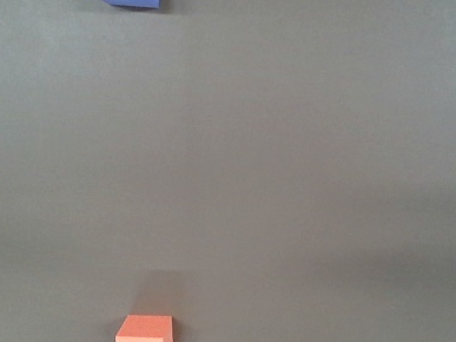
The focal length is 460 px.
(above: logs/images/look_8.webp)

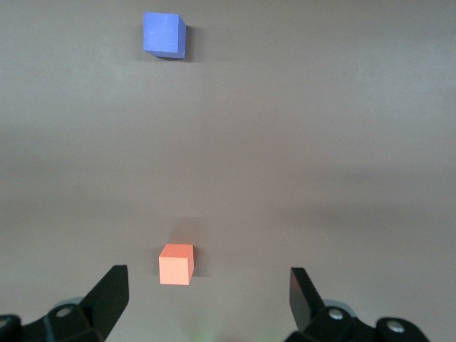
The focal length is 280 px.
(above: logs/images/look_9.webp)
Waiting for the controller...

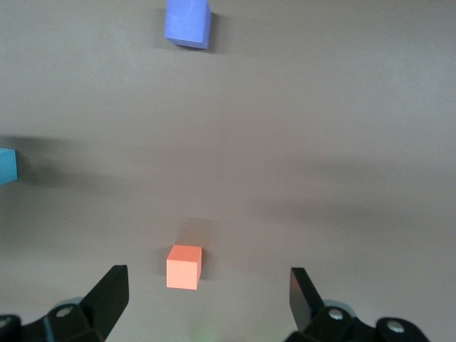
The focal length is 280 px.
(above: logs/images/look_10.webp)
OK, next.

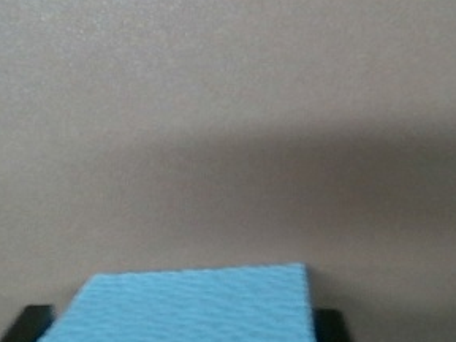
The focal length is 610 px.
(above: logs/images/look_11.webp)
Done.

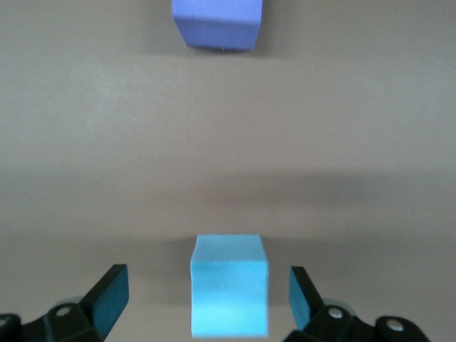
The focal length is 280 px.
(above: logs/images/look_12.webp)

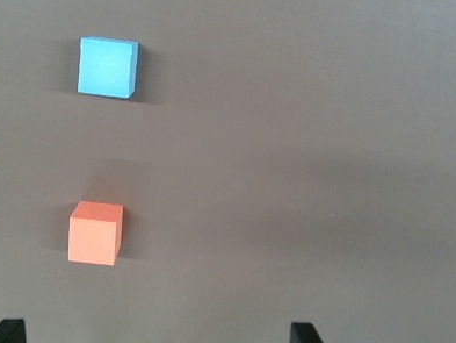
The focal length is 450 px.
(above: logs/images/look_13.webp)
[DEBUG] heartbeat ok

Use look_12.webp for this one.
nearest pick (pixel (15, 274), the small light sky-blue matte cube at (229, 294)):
small light sky-blue matte cube at (229, 294)
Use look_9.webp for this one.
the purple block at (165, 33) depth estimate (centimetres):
45.9
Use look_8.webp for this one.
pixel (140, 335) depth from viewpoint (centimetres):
55.9
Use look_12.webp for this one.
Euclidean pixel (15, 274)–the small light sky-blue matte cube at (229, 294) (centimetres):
21.2
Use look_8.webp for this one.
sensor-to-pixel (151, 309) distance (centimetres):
60.5
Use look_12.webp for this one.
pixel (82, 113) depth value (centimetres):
24.3
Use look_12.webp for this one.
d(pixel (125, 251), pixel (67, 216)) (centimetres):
6.2
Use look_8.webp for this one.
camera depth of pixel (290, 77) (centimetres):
54.3
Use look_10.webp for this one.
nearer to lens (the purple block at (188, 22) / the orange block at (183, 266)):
purple block
